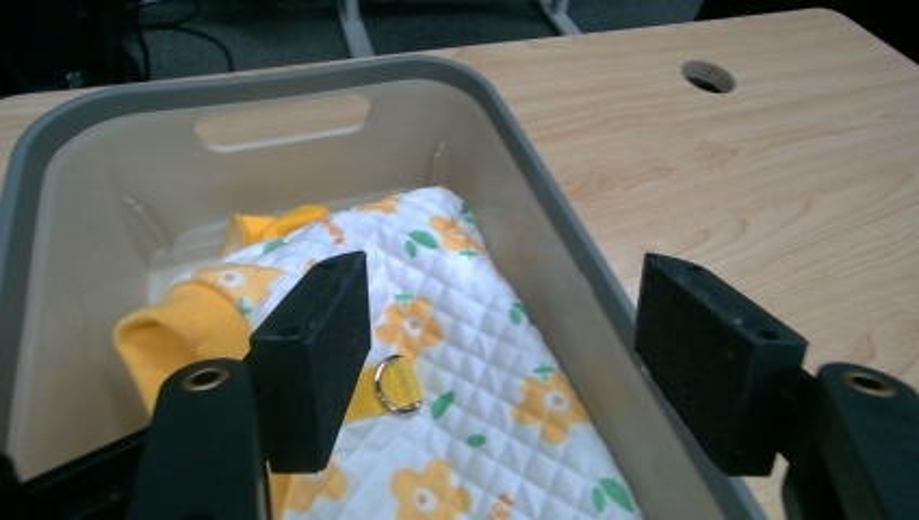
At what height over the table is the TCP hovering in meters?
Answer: 0.131 metres
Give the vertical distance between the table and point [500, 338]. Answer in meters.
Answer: 0.044 metres
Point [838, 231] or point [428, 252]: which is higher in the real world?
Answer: point [428, 252]
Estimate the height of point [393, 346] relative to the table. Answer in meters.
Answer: 0.032 metres
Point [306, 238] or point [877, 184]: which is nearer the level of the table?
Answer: point [877, 184]
